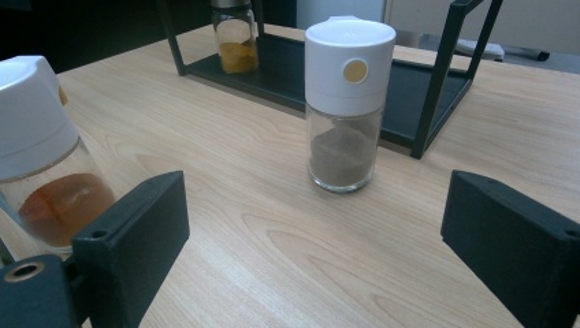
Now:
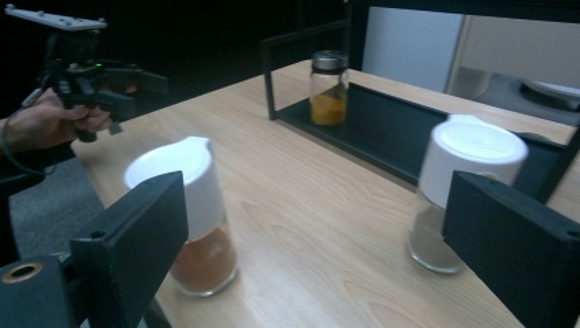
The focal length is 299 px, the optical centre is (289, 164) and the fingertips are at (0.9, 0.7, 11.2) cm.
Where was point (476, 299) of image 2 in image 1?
[375, 211]
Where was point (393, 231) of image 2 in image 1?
[298, 162]
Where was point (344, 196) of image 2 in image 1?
[250, 136]
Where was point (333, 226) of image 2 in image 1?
[235, 165]
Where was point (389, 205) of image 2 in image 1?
[296, 139]
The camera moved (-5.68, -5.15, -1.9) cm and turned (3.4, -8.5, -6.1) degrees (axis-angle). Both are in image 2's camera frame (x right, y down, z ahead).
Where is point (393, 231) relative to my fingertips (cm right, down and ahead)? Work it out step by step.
Same point in image 1: (298, 162)
Lens distortion: small
Without the rotation = (298, 162) rotated by (-3.4, 8.5, 6.1) degrees = (342, 183)
Shift in x = 342 − 393 = -51 px
Pixels from centre = 342 − 289 = 53 px
Depth = (focal length × move right − pixels from centre × move ahead) / shift = (299 × (-5.68) − 53 × (-1.9)) / (-51) = (-1698.32 − (-100.7)) / (-51) = -1597.62 / (-51) = 31.3 cm
Right of the camera = (x − centre x) × depth / focal length = (393 − 289) × 31.3 / 299 = 10.9 cm
Down from the camera = (y − centre y) × depth / focal length = (231 − 164) × 31.3 / 299 = 7.0 cm
From the fingertips = (right, down, depth) − fingertips = (10.9, 7.0, 31.3) − (0.9, 0.7, 11.2) = (10.0, 6.3, 20.1) cm
Between the fingers? no
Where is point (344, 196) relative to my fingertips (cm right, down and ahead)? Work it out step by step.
Same point in image 1: (250, 136)
Lens distortion: small
Without the rotation = (250, 136) rotated by (-3.4, 8.5, 6.1) degrees = (297, 152)
Shift in x = 297 − 344 = -47 px
Pixels from centre = 297 − 289 = 8 px
Depth = (focal length × move right − pixels from centre × move ahead) / shift = (299 × (-5.68) − 8 × (-1.9)) / (-47) = (-1698.32 − (-15.2)) / (-47) = -1683.12 / (-47) = 35.8 cm
Right of the camera = (x − centre x) × depth / focal length = (344 − 289) × 35.8 / 299 = 6.6 cm
Down from the camera = (y − centre y) × depth / focal length = (196 − 164) × 35.8 / 299 = 3.8 cm
From the fingertips = (right, down, depth) − fingertips = (6.6, 3.8, 35.8) − (0.9, 0.7, 11.2) = (5.7, 3.1, 24.6) cm
Between the fingers? no
